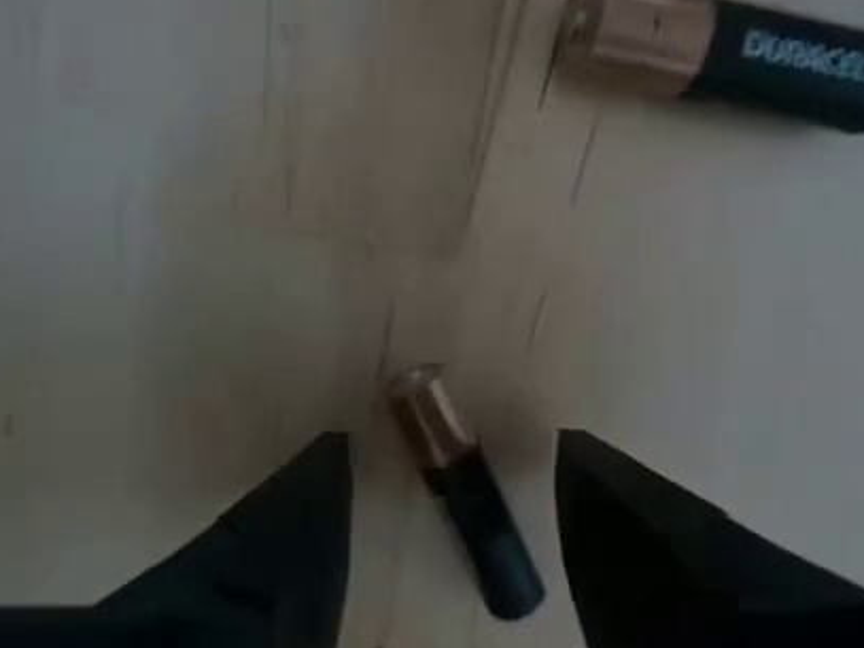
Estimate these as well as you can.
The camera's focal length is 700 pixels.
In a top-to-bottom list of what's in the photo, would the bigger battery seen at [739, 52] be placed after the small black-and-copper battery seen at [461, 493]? no
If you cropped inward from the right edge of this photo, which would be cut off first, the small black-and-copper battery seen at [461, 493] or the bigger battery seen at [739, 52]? the bigger battery
